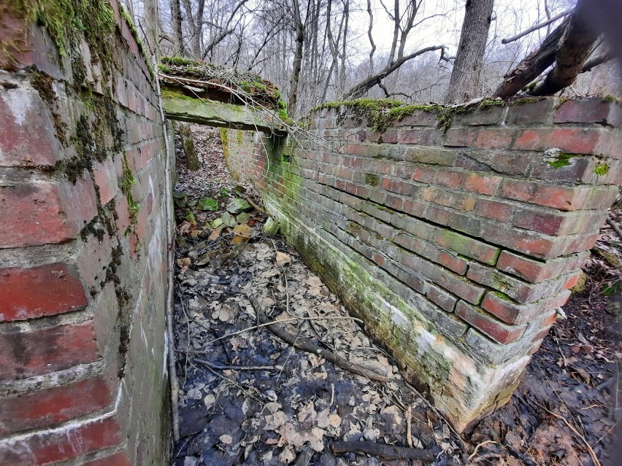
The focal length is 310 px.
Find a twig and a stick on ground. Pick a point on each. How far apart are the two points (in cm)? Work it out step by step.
Twig: at (277, 322), depth: about 163.7 cm
Stick on ground: at (313, 347), depth: about 149.5 cm
Gap across the image: about 20.6 cm
Depth gap = 163.7 - 149.5 = 14.2 cm
Total distance = sqrt(gap across the image^2 + depth gap^2) = sqrt(20.6^2 + 14.2^2) = 25.0 cm
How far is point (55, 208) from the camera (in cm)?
46.4
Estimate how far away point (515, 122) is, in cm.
97.4
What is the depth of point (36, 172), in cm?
45.3
